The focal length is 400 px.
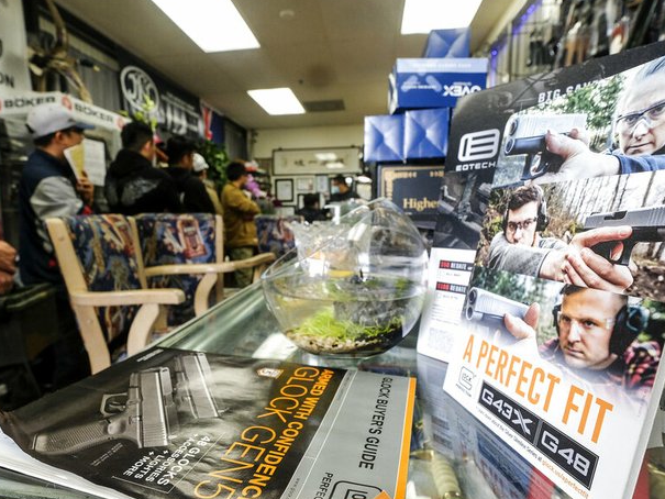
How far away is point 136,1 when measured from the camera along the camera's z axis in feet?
10.3

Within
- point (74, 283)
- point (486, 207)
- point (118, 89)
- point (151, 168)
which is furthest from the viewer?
point (118, 89)

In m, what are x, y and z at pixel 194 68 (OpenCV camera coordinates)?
(-1.61, -2.09, 4.58)

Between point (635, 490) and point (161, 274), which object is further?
point (161, 274)

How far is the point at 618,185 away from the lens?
309 mm

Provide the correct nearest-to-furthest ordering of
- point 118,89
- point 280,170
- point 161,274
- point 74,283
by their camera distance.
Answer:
point 74,283
point 161,274
point 118,89
point 280,170

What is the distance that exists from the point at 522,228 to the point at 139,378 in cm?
40

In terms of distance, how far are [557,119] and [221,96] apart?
5.96m

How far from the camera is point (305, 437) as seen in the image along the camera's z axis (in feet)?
1.00

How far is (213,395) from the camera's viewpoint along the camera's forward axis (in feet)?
1.22

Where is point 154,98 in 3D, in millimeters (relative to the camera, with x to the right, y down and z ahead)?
(-2068, -1741, 4538)

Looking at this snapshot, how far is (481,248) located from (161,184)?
200 cm

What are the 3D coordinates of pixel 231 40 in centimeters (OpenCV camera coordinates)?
(-99, -203, 387)

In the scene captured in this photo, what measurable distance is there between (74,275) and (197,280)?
669 mm

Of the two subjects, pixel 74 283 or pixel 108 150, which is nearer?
pixel 74 283

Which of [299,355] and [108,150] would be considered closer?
[299,355]

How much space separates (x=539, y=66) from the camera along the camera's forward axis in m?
1.13

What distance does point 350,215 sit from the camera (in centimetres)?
79

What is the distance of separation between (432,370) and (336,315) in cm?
14

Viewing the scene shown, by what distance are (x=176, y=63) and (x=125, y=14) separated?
1083 millimetres

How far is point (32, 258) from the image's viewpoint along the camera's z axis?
1.48 m

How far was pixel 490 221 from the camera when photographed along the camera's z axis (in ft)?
1.42

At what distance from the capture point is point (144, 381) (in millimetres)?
392
